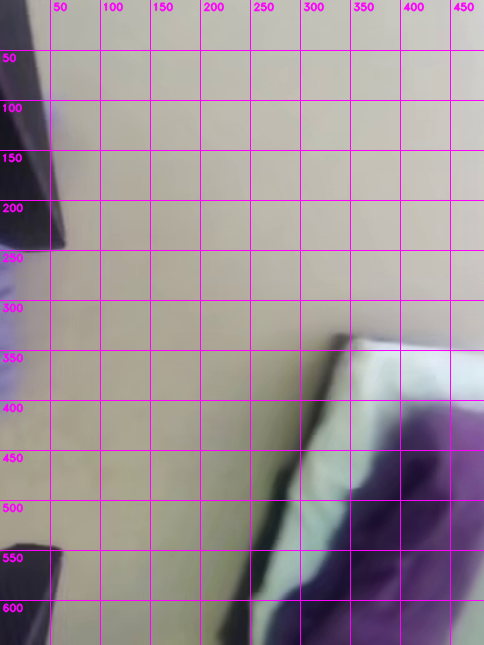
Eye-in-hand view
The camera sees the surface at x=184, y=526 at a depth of 36cm.
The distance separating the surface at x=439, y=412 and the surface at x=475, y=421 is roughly 4cm.
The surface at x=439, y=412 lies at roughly 33cm from the camera.
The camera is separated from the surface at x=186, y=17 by 25cm.
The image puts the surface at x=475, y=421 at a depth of 34cm.
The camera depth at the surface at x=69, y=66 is 23cm.
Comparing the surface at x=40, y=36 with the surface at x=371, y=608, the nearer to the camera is the surface at x=40, y=36.
